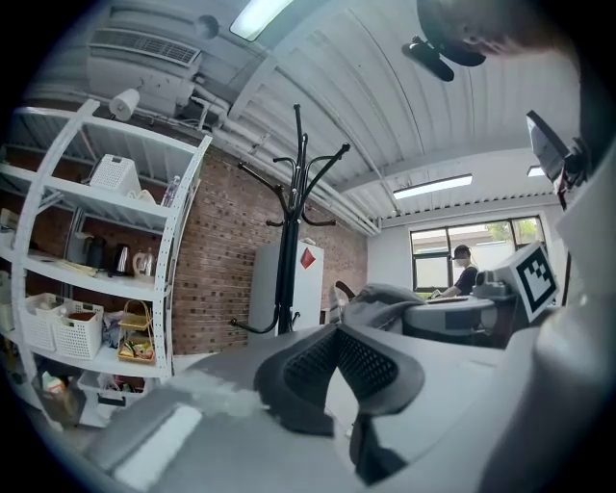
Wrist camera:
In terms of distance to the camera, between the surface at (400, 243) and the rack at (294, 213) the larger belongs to the surface at (400, 243).
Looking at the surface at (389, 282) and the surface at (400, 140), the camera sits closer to the surface at (400, 140).
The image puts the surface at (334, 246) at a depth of 2.59 m.
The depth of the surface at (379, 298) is 0.19 m.
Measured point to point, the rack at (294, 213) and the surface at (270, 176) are 1.66 m apart.
